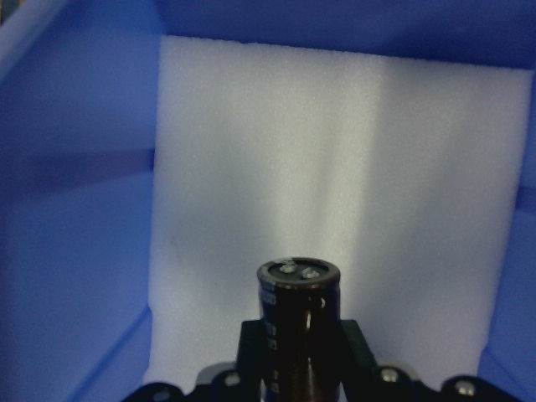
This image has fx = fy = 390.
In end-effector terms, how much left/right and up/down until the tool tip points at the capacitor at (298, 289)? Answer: Left 0.1 inches; up 1.2 inches.
